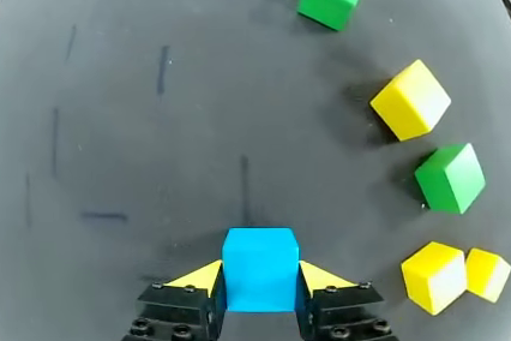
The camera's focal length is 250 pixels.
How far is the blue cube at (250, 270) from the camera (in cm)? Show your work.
Physical size: about 3.1 cm
Endpoints: (223, 270), (298, 270)
Size in the image = 298 - 223 = 75 px
Depth = focal length * physical size / size in the image = 250 * 3.1 / 75 = 10.3 cm
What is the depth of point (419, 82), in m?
0.11
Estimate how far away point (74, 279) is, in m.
0.12
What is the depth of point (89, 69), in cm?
13.3
